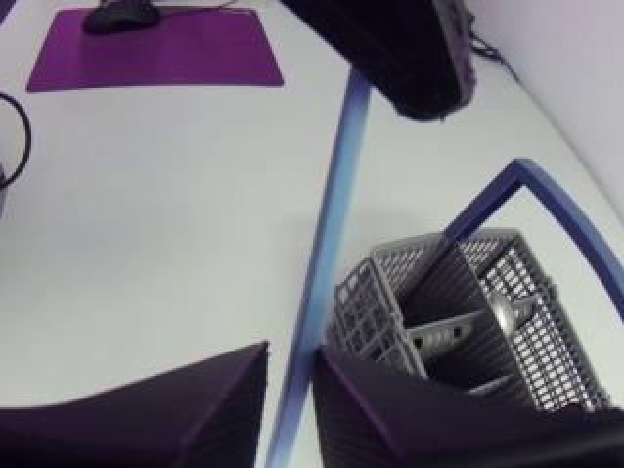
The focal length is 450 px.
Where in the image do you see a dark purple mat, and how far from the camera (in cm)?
(157, 49), 57.4 cm

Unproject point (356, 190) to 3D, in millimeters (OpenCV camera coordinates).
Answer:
(50, -48, 494)

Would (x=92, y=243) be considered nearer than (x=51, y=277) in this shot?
No

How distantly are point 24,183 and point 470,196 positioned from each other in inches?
20.53

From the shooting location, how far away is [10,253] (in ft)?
1.106

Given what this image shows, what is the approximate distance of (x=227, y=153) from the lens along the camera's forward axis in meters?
0.480

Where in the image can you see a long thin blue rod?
[323, 259]

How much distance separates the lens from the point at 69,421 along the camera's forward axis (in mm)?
44

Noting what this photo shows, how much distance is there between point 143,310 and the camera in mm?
345

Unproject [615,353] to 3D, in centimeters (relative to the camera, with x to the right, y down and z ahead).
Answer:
(38.3, 14.9, 45.2)

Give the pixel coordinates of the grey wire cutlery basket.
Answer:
[472, 329]

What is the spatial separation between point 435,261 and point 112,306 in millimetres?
262

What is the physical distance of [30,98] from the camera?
0.459 m

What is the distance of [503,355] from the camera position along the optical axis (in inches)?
10.71

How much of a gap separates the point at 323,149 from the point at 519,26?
63.7 cm

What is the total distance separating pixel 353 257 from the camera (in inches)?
17.16

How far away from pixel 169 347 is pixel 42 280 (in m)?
0.129

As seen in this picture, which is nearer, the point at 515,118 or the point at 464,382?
the point at 464,382

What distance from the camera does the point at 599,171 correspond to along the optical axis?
0.686 meters

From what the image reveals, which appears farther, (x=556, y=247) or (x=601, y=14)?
(x=601, y=14)

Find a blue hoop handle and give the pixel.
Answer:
(603, 261)
